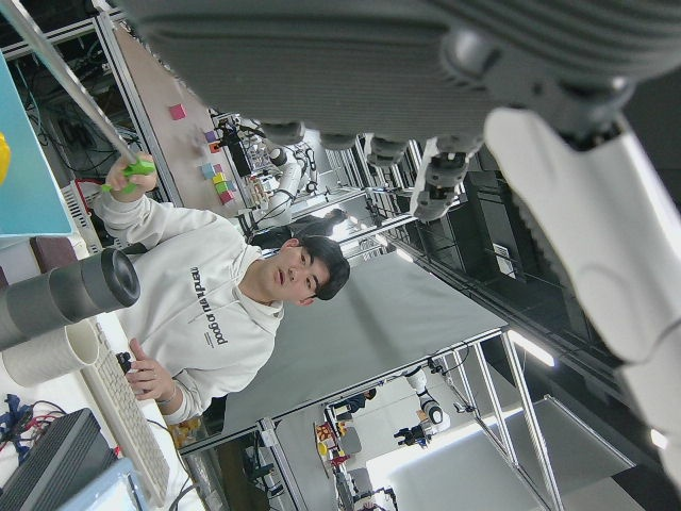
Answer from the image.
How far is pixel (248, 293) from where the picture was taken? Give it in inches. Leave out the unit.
56.6
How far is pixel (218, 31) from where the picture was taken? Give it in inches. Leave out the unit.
3.2
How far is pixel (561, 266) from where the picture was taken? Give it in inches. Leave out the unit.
3.7
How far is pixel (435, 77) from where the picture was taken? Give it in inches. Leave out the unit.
3.4
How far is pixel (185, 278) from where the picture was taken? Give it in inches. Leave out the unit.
53.4
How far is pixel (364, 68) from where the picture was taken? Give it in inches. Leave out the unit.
3.3
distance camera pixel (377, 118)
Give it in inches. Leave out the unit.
3.9
